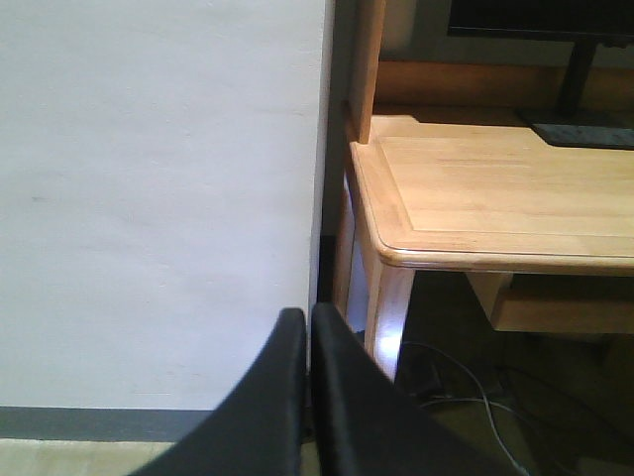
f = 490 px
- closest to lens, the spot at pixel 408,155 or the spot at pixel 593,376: the spot at pixel 408,155
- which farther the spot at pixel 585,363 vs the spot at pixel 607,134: the spot at pixel 585,363
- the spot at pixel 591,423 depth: 1.2 metres
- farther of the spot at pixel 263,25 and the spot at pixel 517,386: the spot at pixel 517,386
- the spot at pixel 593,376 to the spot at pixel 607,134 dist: 0.8 metres
